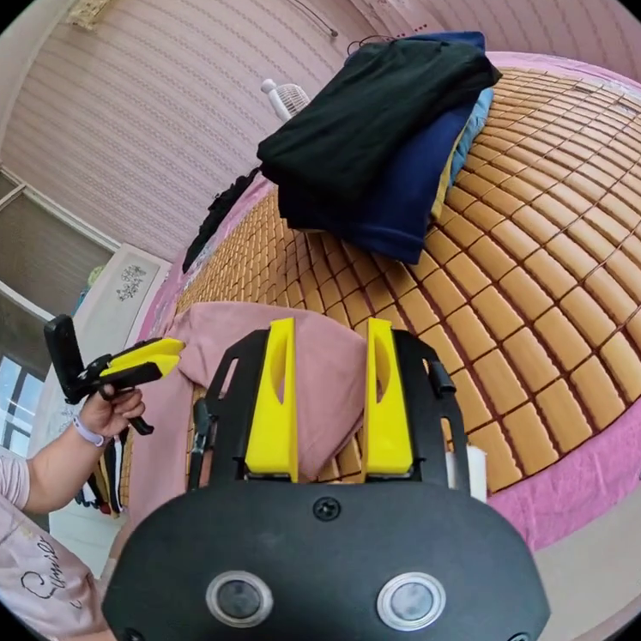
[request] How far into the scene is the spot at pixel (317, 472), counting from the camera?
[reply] 16.7cm
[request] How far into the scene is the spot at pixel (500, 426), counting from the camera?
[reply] 10.5cm
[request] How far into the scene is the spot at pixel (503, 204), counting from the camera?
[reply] 15.6cm
